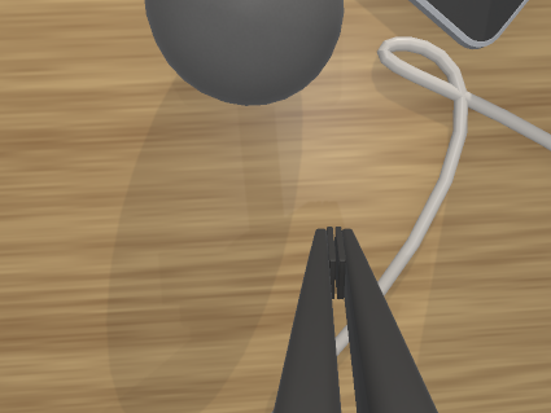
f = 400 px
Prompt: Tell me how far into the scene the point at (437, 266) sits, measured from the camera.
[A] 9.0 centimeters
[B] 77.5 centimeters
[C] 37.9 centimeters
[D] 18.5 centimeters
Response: [D] 18.5 centimeters

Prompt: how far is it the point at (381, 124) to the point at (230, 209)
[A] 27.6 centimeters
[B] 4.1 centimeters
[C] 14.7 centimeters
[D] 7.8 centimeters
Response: [D] 7.8 centimeters

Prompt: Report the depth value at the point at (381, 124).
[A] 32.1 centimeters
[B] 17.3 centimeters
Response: [B] 17.3 centimeters

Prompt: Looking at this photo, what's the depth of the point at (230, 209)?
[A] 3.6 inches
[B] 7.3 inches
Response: [B] 7.3 inches

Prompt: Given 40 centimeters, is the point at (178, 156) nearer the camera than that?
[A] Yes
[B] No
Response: [A] Yes

